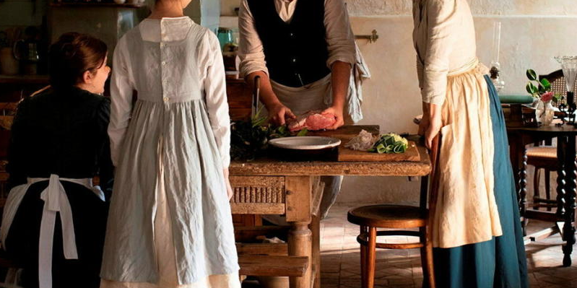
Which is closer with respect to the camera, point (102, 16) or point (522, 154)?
point (522, 154)

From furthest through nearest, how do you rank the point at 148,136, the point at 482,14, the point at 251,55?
the point at 482,14 → the point at 251,55 → the point at 148,136

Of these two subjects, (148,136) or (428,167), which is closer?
(148,136)

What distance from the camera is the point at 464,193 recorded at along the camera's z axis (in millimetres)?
4294

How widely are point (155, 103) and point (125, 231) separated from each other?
1.37 ft

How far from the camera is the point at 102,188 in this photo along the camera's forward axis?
11.5ft

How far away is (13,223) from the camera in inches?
136

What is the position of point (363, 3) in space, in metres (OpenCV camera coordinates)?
(0.56, -1.04, 7.31)

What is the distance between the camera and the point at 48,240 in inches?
134

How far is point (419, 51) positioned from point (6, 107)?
91.9 inches

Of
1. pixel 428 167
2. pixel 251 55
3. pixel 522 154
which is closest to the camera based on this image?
pixel 428 167

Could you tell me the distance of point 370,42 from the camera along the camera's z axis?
7.23 metres

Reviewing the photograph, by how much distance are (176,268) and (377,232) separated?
167cm

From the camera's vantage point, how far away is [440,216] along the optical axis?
14.1 feet

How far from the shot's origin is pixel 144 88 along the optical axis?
3182 millimetres

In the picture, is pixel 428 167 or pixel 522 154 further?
pixel 522 154

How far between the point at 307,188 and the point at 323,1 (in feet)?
3.82

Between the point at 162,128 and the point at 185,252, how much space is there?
40 cm

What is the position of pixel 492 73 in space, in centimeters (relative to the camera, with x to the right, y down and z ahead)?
(128, -44, 619)

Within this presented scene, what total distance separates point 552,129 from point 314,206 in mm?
1797

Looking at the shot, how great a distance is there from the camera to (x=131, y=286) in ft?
10.5

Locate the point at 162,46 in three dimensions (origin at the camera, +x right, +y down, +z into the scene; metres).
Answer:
(-0.40, -0.31, 3.15)

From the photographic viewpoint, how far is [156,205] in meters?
3.12
